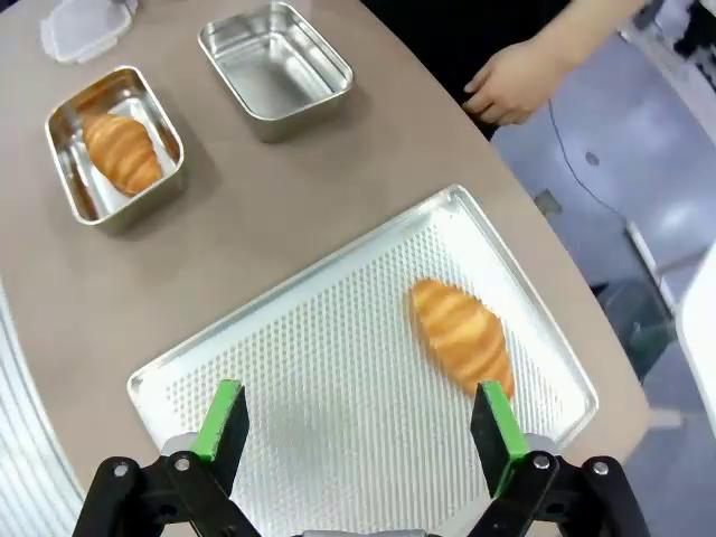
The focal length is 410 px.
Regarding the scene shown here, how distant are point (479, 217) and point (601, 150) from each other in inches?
69.26

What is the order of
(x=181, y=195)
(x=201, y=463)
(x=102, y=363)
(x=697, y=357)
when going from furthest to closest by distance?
(x=697, y=357) → (x=181, y=195) → (x=102, y=363) → (x=201, y=463)

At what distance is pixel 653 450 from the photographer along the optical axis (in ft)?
4.309

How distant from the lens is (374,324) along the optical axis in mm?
389

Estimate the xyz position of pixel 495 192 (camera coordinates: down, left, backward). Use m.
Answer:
(-0.099, -0.162, -0.457)

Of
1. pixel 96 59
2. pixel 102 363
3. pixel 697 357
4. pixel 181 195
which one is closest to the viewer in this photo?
pixel 102 363

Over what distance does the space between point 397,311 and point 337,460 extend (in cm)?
15.5

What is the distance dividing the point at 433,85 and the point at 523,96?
0.395ft

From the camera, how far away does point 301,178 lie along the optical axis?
0.421 meters

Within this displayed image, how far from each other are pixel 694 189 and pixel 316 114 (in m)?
2.534

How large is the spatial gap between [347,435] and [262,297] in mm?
152

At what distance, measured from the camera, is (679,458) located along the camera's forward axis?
1.322 meters

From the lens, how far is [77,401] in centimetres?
32.0

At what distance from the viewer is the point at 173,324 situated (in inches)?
14.14

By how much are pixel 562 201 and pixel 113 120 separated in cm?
165.7

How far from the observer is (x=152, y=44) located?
1.462ft

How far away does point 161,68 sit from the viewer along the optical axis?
43.6 cm

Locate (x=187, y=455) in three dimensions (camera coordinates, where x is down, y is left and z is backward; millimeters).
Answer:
(47, 45, -93)

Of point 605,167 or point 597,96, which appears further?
point 597,96

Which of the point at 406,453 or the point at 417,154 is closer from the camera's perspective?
the point at 406,453

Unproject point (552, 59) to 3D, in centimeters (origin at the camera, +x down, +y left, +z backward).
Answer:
(-25.6, -22.9, -39.4)

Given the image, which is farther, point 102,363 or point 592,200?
point 592,200

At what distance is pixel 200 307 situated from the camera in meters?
0.368
